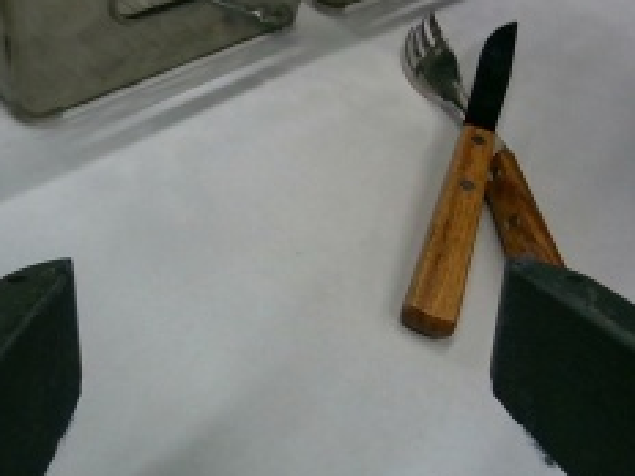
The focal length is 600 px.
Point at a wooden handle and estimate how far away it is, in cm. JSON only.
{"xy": [436, 291], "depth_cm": 18.0}
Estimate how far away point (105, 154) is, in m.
0.207
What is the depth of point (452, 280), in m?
0.183
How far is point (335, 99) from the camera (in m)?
0.256
